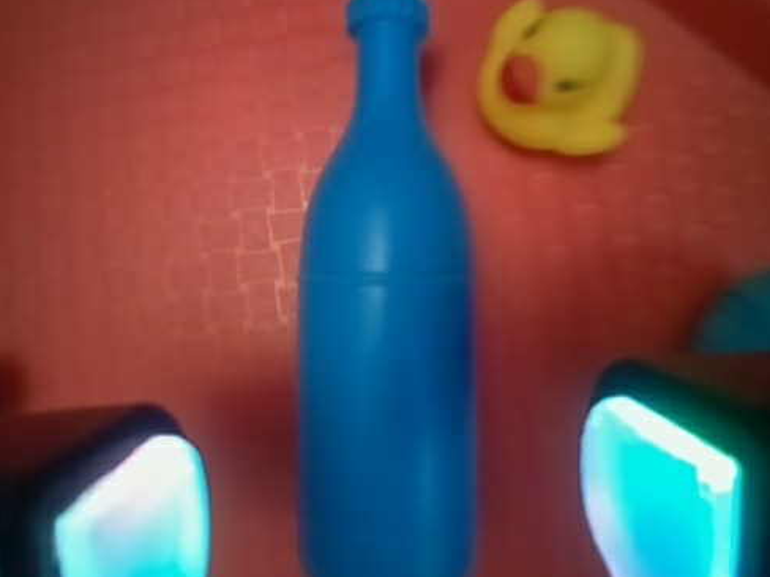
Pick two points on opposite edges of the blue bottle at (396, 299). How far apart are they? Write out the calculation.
Physical span ≈ 3.1 cm
Endpoints: (300, 299), (470, 299)
Apparent span = 470 − 300 = 170 px
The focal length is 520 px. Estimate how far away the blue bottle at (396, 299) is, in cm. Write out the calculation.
Distance = focal length × physical span / apparent span = 520 × 3.1 / 170 = 9.5 cm
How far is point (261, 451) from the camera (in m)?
0.114
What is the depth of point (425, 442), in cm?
8.7
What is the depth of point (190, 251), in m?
0.118
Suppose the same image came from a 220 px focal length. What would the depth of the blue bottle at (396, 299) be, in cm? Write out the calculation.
Distance = focal length × physical span / apparent span = 220 × 3.1 / 170 = 4.0 cm
